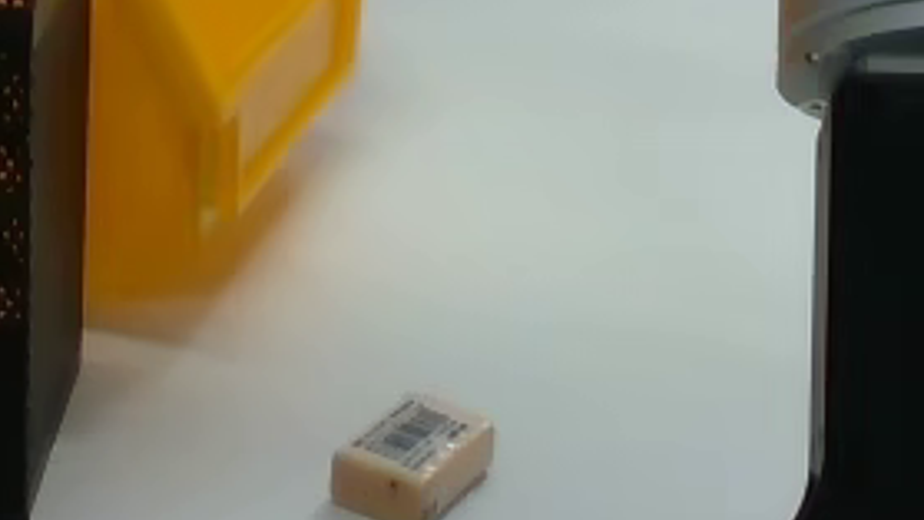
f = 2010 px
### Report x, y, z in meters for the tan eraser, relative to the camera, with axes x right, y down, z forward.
(-0.004, 0.047, 0.410)

